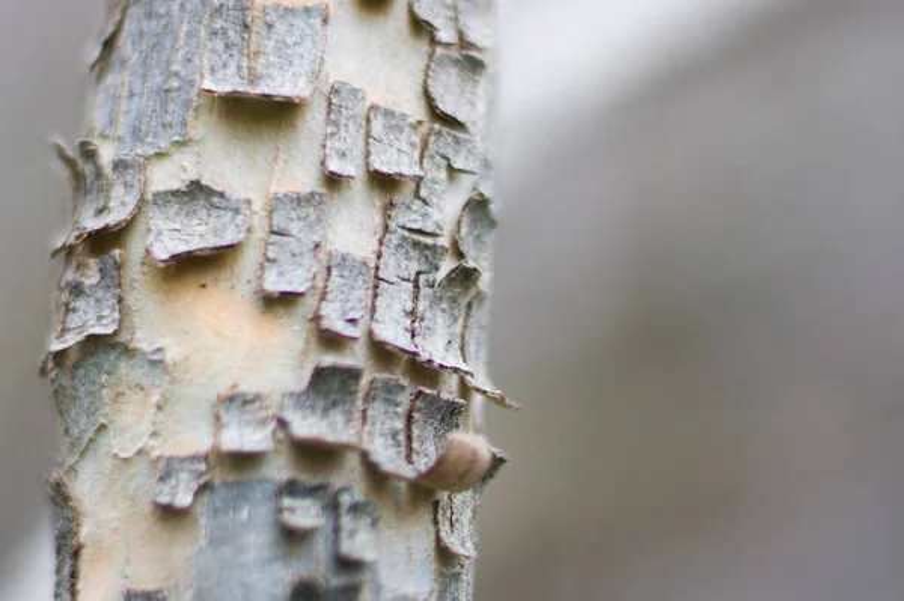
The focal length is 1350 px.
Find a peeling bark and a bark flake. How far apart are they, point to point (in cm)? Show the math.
Peeling bark: pixel (88, 300), depth ≈ 18.4 cm
Bark flake: pixel (481, 351), depth ≈ 20.4 cm
Gap across the image ≈ 5.5 cm
Depth gap = 20.4 − 18.4 = 2.0 cm
Total distance = √(gap across the image² + depth gap²) = √(5.5² + 2.0²) = 5.9 cm
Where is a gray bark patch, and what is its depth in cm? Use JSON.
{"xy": [403, 285], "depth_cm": 18.7}
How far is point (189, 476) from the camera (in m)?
0.174
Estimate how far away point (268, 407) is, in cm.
17.7
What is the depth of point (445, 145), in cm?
19.9
